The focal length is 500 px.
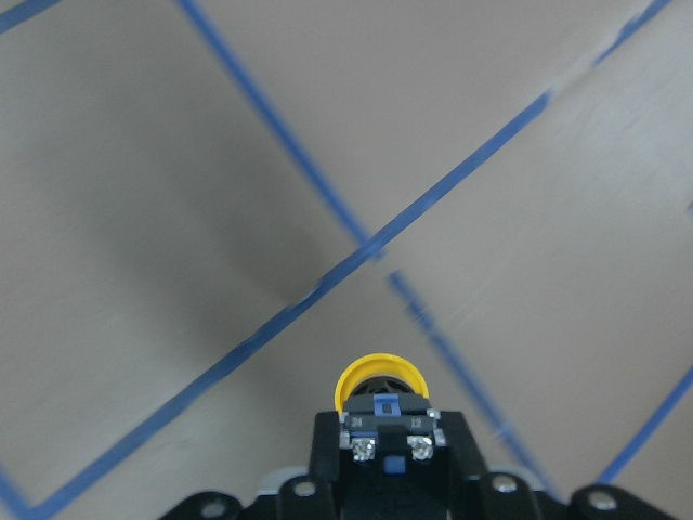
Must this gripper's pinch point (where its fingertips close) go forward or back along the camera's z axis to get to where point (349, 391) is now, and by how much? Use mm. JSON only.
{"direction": "forward", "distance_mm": 40}

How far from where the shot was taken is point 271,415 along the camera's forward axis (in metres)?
0.31

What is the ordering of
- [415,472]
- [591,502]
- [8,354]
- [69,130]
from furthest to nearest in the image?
[69,130] > [8,354] > [415,472] > [591,502]

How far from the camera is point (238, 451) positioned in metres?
0.30

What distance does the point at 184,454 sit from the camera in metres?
0.29

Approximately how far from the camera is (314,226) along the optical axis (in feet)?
1.08

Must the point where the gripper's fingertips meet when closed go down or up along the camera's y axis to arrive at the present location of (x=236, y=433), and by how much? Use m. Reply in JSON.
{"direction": "down", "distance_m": 0.046}

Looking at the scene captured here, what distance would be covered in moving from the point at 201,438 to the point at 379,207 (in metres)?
0.18

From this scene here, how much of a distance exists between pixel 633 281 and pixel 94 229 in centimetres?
38.5

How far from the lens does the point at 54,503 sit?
0.899 feet

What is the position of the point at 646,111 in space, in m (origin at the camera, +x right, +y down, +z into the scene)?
(0.244, -0.124, 0.411)

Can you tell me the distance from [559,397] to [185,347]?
26.1cm

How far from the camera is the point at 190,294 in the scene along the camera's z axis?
304 millimetres

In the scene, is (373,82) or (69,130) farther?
(373,82)

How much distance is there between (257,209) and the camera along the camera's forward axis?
0.32 meters

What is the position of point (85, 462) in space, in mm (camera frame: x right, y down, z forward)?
(-148, 112, 280)

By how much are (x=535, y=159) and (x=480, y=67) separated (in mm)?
80

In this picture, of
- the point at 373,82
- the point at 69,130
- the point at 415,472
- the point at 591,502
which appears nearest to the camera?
the point at 591,502

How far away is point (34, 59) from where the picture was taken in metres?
0.30

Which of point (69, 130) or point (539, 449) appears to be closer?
point (69, 130)

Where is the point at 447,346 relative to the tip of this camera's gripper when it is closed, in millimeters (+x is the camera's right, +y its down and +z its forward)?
(55, 0, 184)

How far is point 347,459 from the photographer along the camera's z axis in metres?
0.13

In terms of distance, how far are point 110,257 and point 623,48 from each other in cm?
42.0

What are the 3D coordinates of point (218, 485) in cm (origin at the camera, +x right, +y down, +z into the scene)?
(-7.8, 13.2, 29.7)

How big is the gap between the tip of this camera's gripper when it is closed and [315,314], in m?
0.17

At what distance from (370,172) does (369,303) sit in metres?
0.09

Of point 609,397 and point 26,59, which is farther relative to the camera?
point 609,397
